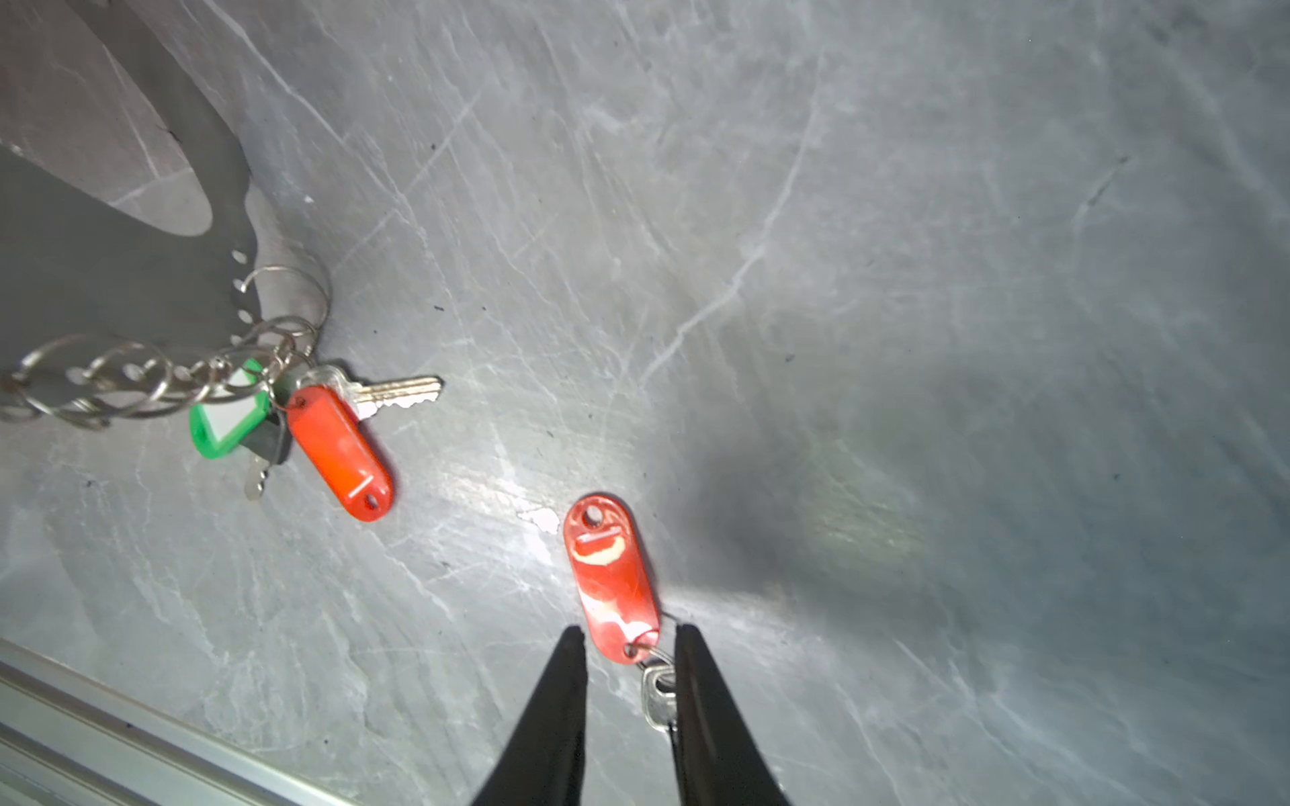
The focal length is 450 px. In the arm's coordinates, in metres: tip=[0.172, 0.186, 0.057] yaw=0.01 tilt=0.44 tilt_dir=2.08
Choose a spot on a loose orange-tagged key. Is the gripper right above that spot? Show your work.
Loose orange-tagged key: at (610, 571)
Where the gripper would land: (657, 552)
Error right in the image ≈ -0.014 m
Error up in the image ≈ -0.006 m
Image right, in the arm's axes = (cos(yaw), sin(yaw)) = (cos(0.01), sin(0.01)) = (1.000, 0.010)
Image up, in the arm's axes = (-sin(yaw), cos(yaw)) = (-0.010, 1.000)
Move = error right * image right + error up * image up = -0.014 * (1.000, 0.010) + (-0.006) * (-0.010, 1.000) = (-0.014, -0.006) m
Goal = tip + move = (0.172, 0.186) + (-0.014, -0.006) = (0.158, 0.180) m
Distance to move = sqrt((-0.014)^2 + (-0.006)^2) = 0.015 m
Lined up (within 0.02 m)? 0.015 < 0.02, so yes
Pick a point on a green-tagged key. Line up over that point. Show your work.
Green-tagged key: at (227, 418)
Where the gripper would land: (657, 552)
Error right in the image ≈ -0.151 m
Error up in the image ≈ 0.036 m
Image right, in the arm's axes = (cos(yaw), sin(yaw)) = (cos(0.01), sin(0.01)) = (1.000, 0.010)
Image up, in the arm's axes = (-sin(yaw), cos(yaw)) = (-0.010, 1.000)
Move = error right * image right + error up * image up = -0.151 * (1.000, 0.010) + 0.036 * (-0.010, 1.000) = (-0.151, 0.034) m
Goal = tip + move = (0.172, 0.186) + (-0.151, 0.034) = (0.021, 0.220) m
Distance to move = sqrt((-0.151)^2 + 0.034^2) = 0.155 m
Lined up before moving (within 0.02 m)? 0.155 >= 0.02, so no
